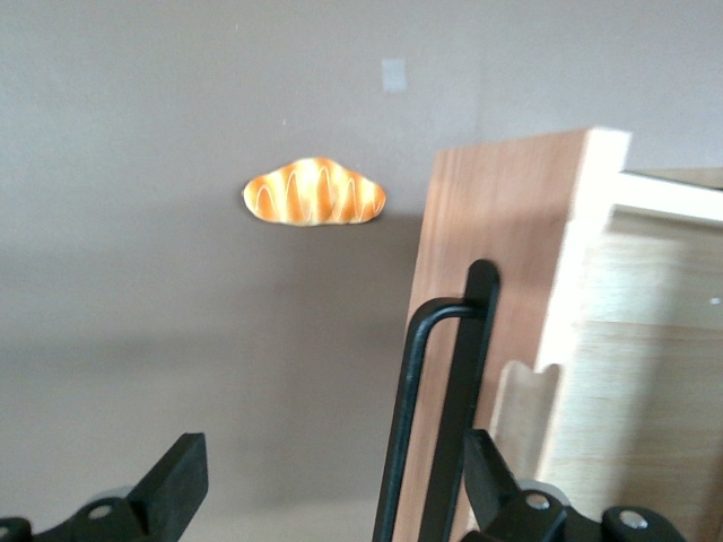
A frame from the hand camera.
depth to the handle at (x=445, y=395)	0.220 metres
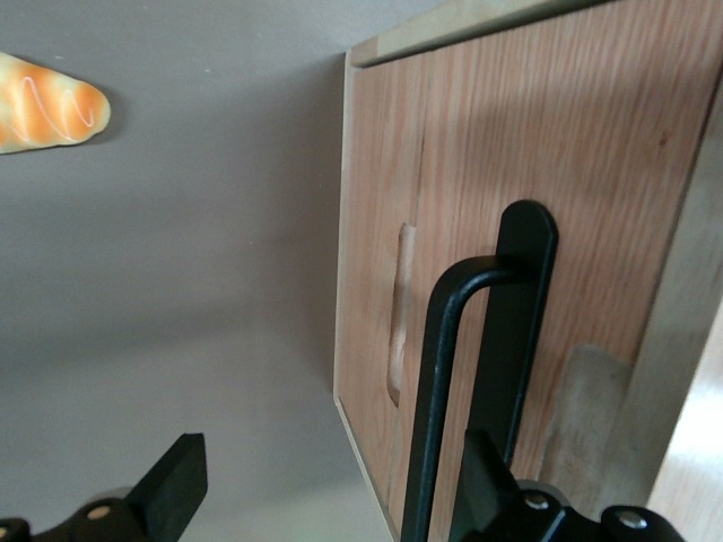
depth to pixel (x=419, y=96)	0.234 metres
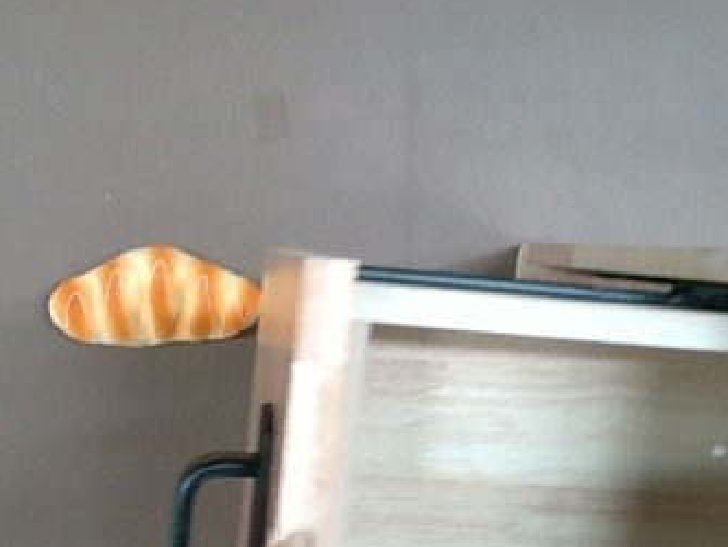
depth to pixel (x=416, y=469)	0.380 metres
